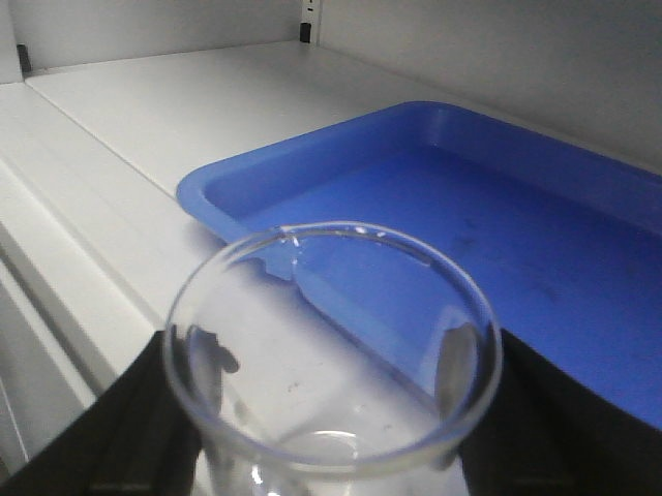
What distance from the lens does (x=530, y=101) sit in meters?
0.512

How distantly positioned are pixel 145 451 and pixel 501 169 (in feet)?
1.231

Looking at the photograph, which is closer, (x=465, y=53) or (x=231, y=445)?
(x=231, y=445)

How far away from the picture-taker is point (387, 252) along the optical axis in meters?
0.128

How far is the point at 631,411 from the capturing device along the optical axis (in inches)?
8.62

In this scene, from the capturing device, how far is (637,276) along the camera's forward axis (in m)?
0.306

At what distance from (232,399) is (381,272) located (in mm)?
99

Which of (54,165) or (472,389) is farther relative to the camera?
(54,165)

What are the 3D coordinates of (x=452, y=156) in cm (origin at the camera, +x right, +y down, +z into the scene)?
(10.0, -6.1, 42.1)

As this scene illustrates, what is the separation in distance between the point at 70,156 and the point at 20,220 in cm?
7.6

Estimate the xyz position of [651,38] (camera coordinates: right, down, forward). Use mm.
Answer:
(266, -160, 428)

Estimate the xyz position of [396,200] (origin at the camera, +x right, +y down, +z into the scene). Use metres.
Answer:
(0.045, -0.021, 0.350)

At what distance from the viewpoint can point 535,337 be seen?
249 millimetres

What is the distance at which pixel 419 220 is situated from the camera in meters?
0.331

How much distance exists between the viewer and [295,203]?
12.67 inches

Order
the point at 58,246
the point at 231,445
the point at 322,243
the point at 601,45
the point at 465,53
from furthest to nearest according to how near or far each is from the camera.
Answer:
the point at 465,53
the point at 601,45
the point at 58,246
the point at 322,243
the point at 231,445

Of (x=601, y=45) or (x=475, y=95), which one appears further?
(x=475, y=95)

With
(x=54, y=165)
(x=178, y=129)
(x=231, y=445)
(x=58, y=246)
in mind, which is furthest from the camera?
(x=178, y=129)

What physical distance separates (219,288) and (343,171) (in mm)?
247

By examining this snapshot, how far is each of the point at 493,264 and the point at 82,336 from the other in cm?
21.7

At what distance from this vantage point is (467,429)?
0.085m

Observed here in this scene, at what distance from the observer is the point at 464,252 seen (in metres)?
0.305

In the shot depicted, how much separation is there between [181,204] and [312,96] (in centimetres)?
28.1
